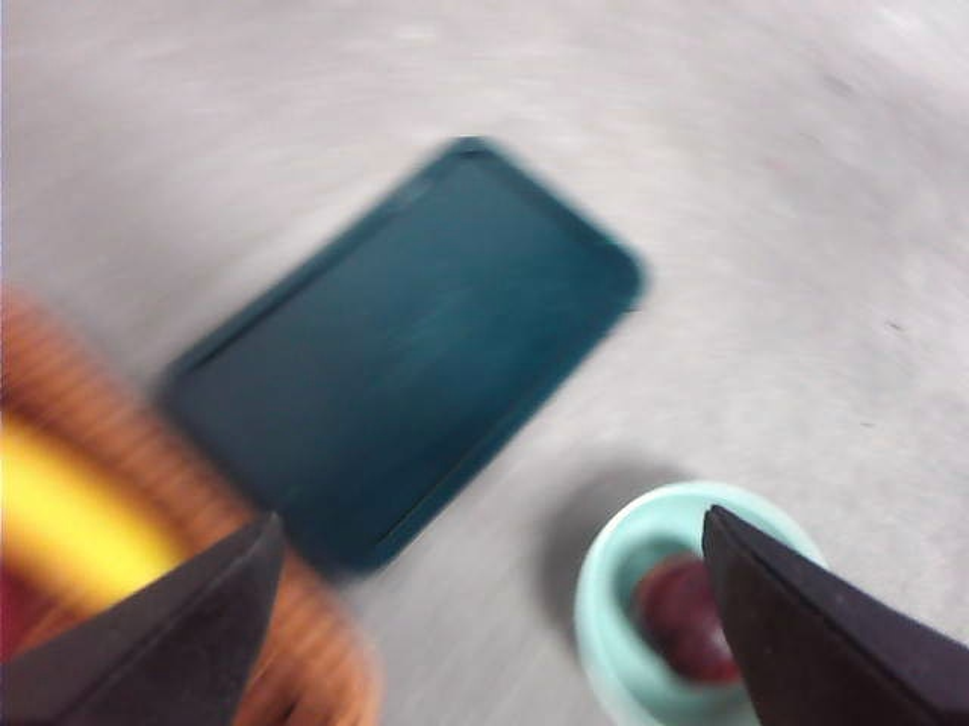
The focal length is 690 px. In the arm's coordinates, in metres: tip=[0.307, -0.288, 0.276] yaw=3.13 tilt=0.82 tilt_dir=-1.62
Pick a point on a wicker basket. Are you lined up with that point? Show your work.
Wicker basket: pixel (314, 673)
Spot straight below the gripper: (480, 642)
Offset right in the image ≈ -0.072 m
Offset up in the image ≈ -0.016 m
Image right, in the arm's axes = (cos(yaw), sin(yaw)) = (cos(3.13), sin(3.13)) = (-1.000, 0.012)
Image up, in the arm's axes = (-sin(yaw), cos(yaw)) = (-0.012, -1.000)
Move = offset right * image right + offset up * image up = -0.072 * (-1.000, 0.012) + (-0.016) * (-0.012, -1.000) = (0.072, 0.015) m
Goal = tip + move = (0.307, -0.288) + (0.072, 0.015) = (0.379, -0.273) m
Length of the move = sqrt(0.072^2 + 0.015^2) = 0.074 m
Lined up (within 0.02 m)? 0.074 >= 0.02, so no
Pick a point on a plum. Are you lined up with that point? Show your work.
Plum: pixel (674, 608)
Spot straight below the gripper: (480, 642)
Offset right in the image ≈ 0.087 m
Offset up in the image ≈ 0.010 m
Image right, in the arm's axes = (cos(yaw), sin(yaw)) = (cos(3.13), sin(3.13)) = (-1.000, 0.012)
Image up, in the arm's axes = (-sin(yaw), cos(yaw)) = (-0.012, -1.000)
Move = offset right * image right + offset up * image up = 0.087 * (-1.000, 0.012) + 0.010 * (-0.012, -1.000) = (-0.087, -0.009) m
Goal = tip + move = (0.307, -0.288) + (-0.087, -0.009) = (0.220, -0.297) m
Length of the move = sqrt((-0.087)^2 + (-0.009)^2) = 0.087 m
Lined up (within 0.02 m)? 0.087 >= 0.02, so no
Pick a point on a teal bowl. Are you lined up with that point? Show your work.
Teal bowl: pixel (660, 522)
Spot straight below the gripper: (480, 642)
Offset right in the image ≈ 0.098 m
Offset up in the image ≈ 0.060 m
Image right, in the arm's axes = (cos(yaw), sin(yaw)) = (cos(3.13), sin(3.13)) = (-1.000, 0.012)
Image up, in the arm's axes = (-sin(yaw), cos(yaw)) = (-0.012, -1.000)
Move = offset right * image right + offset up * image up = 0.098 * (-1.000, 0.012) + 0.060 * (-0.012, -1.000) = (-0.099, -0.059) m
Goal = tip + move = (0.307, -0.288) + (-0.099, -0.059) = (0.208, -0.347) m
Length of the move = sqrt((-0.099)^2 + (-0.059)^2) = 0.115 m
Lined up (within 0.02 m)? 0.115 >= 0.02, so no
